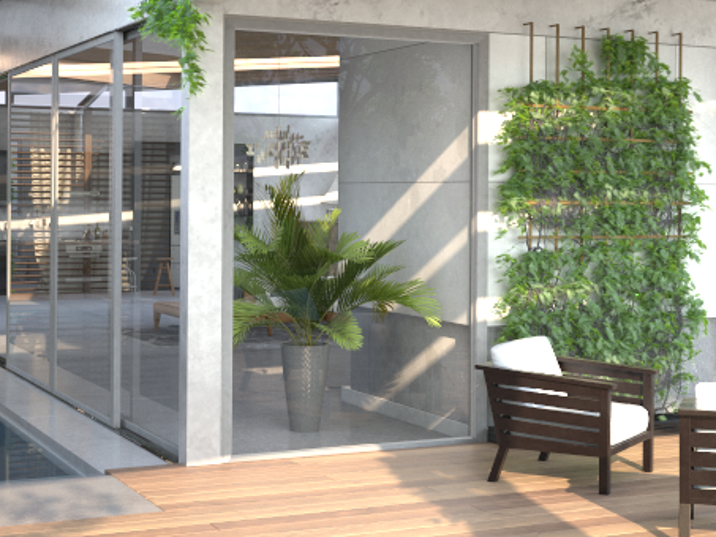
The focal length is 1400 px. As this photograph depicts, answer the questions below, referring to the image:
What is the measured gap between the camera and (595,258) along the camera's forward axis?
9081 millimetres

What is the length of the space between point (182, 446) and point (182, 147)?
5.76 feet

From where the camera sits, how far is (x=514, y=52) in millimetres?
9100

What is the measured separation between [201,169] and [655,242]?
323cm

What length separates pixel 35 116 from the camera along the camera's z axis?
11.9 meters

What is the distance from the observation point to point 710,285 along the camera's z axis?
9.87m

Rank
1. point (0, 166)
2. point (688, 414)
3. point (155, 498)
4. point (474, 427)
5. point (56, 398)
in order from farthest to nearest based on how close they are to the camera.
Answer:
point (0, 166)
point (56, 398)
point (474, 427)
point (155, 498)
point (688, 414)

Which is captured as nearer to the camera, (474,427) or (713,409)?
(713,409)

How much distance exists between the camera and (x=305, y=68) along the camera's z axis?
8.50 metres

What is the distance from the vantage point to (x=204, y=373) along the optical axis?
8.26 m

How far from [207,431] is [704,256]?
3.80 m

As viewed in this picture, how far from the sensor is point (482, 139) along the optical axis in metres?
9.00

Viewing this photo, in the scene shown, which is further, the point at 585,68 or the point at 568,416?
the point at 585,68

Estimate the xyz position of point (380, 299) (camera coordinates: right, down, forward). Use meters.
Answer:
(0.14, 0.19, 8.79)

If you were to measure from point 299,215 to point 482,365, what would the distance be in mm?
1532

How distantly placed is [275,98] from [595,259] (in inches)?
93.0

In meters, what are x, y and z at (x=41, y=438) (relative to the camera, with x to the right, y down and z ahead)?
(-2.14, 1.15, 9.60)

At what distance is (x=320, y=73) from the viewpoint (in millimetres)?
8538

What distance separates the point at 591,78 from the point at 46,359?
202 inches

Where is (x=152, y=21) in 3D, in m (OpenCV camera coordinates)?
(-1.16, -1.40, 7.89)

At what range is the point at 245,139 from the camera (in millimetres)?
8360

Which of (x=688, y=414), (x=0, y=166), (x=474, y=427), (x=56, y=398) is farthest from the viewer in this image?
(x=0, y=166)

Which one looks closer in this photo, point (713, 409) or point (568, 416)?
point (713, 409)
